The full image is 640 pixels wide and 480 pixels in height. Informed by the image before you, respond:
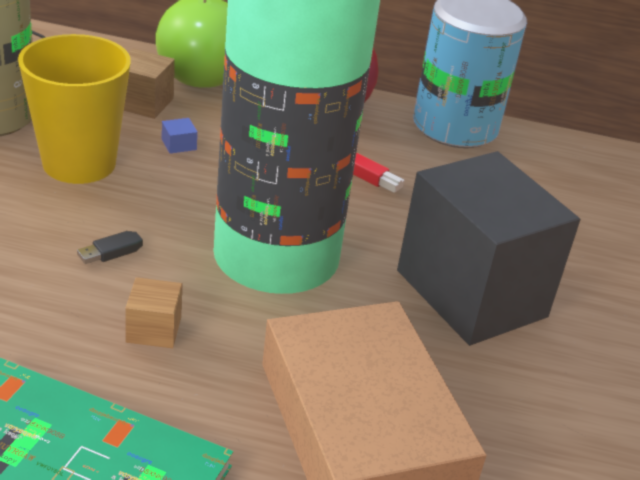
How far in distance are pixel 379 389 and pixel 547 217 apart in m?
0.161

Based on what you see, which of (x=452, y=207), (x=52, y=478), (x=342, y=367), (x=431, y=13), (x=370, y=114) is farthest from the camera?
(x=431, y=13)

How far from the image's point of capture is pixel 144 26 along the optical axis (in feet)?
3.923

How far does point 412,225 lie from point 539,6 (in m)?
0.501

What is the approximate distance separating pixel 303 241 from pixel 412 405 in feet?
0.477

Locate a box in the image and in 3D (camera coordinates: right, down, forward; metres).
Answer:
[485, 245], at (0.100, 0.003, 0.610)

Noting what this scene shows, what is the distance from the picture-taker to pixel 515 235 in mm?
609

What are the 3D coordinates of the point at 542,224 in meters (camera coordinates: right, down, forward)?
(0.136, -0.009, 0.621)

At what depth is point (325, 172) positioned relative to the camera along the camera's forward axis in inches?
24.46

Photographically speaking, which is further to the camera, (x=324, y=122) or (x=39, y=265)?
(x=39, y=265)

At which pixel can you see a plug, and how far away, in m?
(111, 247), 0.677 m

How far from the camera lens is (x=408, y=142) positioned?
33.18 inches

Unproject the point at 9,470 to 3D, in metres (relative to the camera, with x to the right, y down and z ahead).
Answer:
(-0.159, 0.118, 0.519)

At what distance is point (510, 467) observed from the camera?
574 millimetres

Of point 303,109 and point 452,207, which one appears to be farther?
point 452,207

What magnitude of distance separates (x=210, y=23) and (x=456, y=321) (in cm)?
33.8

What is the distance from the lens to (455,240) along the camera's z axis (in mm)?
635

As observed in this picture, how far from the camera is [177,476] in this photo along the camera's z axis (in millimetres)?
528

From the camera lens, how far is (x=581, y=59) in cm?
110.3
